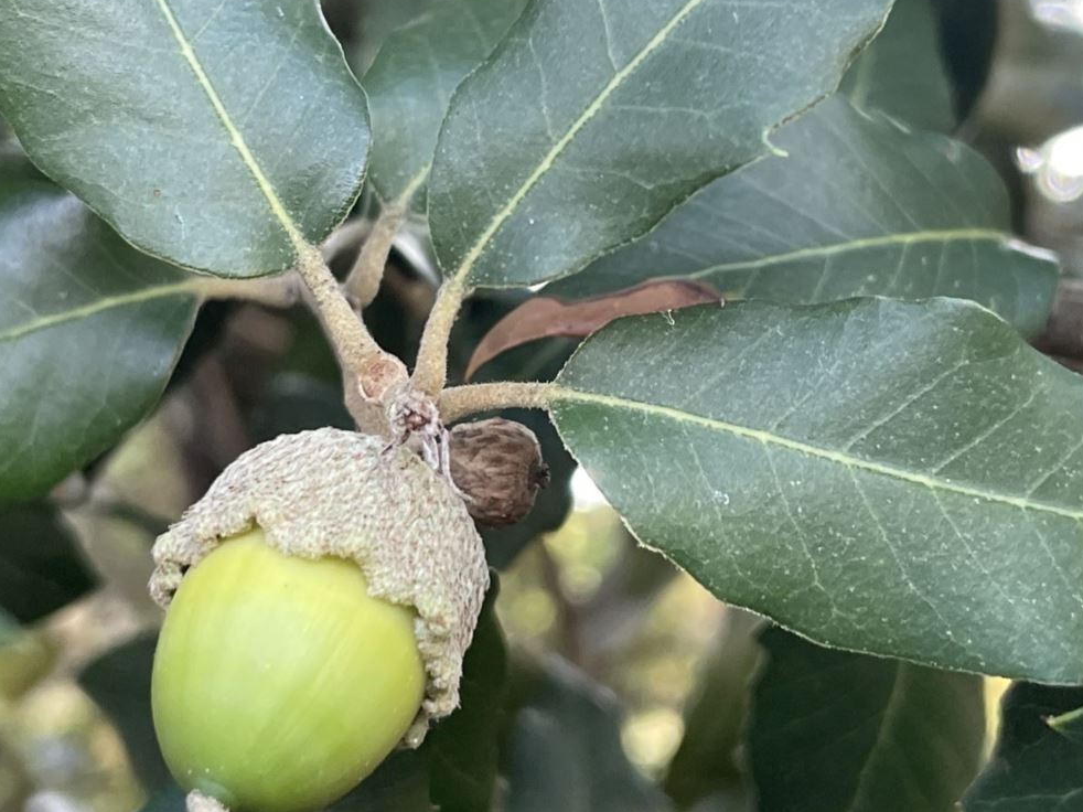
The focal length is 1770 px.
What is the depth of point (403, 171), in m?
0.114
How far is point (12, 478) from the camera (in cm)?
10.9
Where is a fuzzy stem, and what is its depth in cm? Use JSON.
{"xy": [438, 337], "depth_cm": 10.3}
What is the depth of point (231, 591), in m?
0.093
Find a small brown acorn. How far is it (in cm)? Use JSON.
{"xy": [496, 470], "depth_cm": 10.7}
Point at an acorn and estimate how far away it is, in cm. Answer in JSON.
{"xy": [310, 621], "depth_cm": 9.2}
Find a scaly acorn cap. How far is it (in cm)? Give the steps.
Pixel: (357, 531)
Opposite edges: (217, 477), (483, 599)
Size in the image = √((483 - 217)² + (599 - 477)²) = 293 px
Actual size ≈ 1.6 cm
Depth = focal length · actual size / size in the image = 1770 · 1.6 / 293 = 9.7 cm
